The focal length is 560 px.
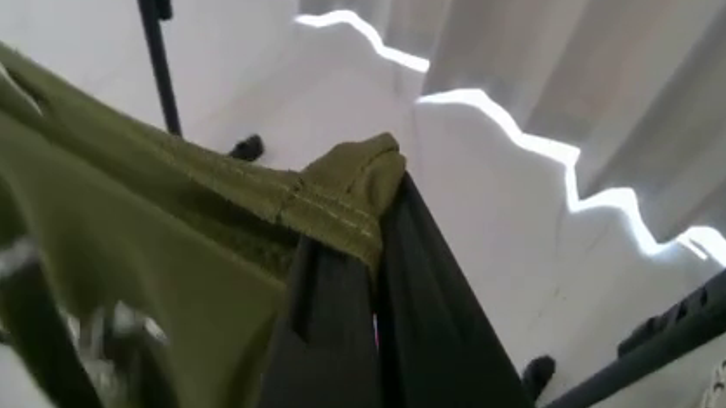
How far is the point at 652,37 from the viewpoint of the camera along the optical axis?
1032 mm

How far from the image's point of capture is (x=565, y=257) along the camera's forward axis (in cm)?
120.3

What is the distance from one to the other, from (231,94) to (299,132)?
20.1 cm

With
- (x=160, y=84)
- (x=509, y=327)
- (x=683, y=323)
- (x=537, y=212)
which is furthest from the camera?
(x=537, y=212)

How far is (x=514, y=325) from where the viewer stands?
1.10 m

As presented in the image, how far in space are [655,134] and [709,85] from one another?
133mm

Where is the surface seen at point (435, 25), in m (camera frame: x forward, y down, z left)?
(1.358, -0.430, -0.171)

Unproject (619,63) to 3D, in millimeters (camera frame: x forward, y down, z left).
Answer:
(1108, -269, -486)

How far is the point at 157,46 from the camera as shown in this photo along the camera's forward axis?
31.93 inches

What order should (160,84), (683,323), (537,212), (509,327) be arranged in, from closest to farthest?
(683,323) < (160,84) < (509,327) < (537,212)

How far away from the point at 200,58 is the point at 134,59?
16.4 cm

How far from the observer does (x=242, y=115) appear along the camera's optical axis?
130.0 centimetres

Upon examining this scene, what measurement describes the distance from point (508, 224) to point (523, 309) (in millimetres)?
195

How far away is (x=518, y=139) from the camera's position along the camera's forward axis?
1369 millimetres

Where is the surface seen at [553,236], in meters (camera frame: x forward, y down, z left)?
(1.232, 0.069, -0.399)

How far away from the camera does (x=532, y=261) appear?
3.897 feet

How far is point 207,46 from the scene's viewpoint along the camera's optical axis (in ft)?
4.66

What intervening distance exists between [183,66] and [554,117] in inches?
35.08

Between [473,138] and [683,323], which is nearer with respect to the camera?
[683,323]

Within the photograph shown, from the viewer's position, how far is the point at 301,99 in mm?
1352

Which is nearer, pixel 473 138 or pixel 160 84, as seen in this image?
pixel 160 84

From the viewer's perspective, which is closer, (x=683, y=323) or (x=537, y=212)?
(x=683, y=323)

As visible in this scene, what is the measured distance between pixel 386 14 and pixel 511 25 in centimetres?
34.6
